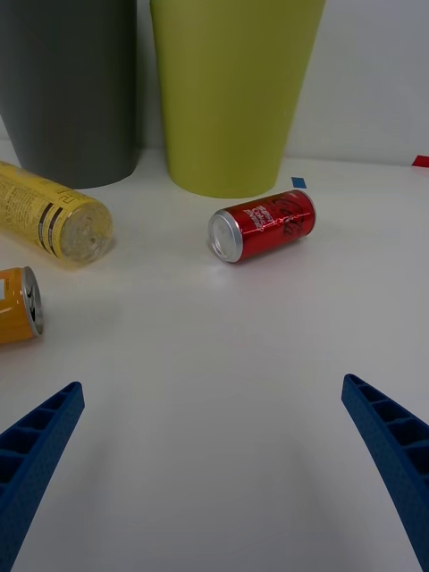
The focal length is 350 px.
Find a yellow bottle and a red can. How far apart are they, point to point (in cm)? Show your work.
Yellow bottle: at (53, 219), depth ~ 29.5 cm
Red can: at (264, 224), depth ~ 33.3 cm
Offset in the image plane ~ 18.3 cm
Depth offset = 33.3 - 29.5 = 3.8 cm
Distance = sqrt(offset in the image plane**2 + depth offset**2) = sqrt(18.3**2 + 3.8**2) = 18.7 cm
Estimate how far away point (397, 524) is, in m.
0.184
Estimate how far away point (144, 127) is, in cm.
55.4
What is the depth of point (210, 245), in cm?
37.5
